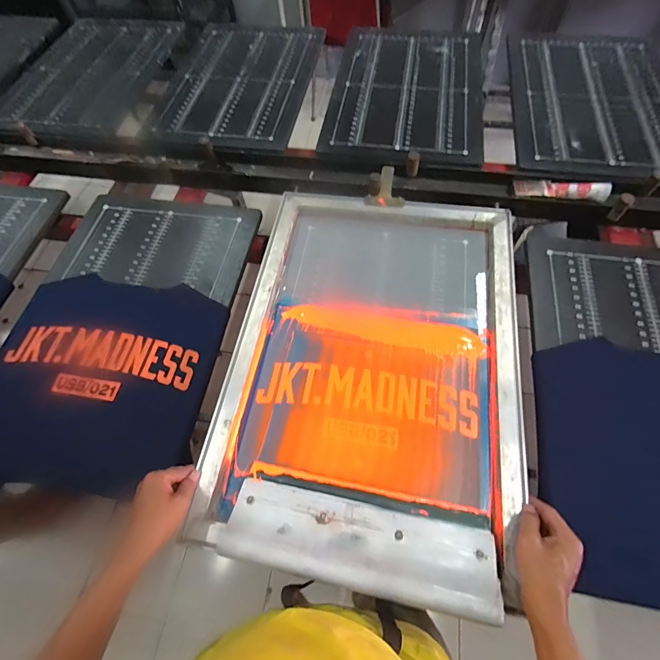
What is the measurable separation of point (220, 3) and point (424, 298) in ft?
7.207

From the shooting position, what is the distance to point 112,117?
963mm

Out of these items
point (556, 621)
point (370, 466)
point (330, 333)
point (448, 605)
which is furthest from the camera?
point (330, 333)

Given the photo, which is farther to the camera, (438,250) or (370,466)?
(438,250)

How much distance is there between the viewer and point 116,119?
37.75 inches

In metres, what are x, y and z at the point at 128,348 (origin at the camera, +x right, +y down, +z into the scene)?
(-0.362, 0.034, 0.645)

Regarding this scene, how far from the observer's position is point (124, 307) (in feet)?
2.258

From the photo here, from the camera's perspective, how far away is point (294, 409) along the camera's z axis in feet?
1.924

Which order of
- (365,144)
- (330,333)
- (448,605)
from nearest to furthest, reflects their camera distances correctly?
(448,605) < (330,333) < (365,144)

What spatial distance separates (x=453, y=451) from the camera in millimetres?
542

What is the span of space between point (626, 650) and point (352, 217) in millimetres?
1397

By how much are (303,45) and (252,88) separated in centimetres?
24.8

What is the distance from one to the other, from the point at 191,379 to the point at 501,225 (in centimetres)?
64.5

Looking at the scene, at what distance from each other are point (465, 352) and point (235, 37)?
1186 millimetres

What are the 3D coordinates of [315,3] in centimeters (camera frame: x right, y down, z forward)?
(-6.2, -140.6, 155.2)

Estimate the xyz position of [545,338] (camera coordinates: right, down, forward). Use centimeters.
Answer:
(37.2, 1.5, 62.1)

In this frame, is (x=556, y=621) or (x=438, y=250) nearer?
(x=556, y=621)

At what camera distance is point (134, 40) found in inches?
43.48

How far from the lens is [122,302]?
0.693 meters

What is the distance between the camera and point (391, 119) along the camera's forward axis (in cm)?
89.4

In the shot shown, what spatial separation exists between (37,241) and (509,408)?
0.985 m

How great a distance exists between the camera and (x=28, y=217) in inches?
31.46
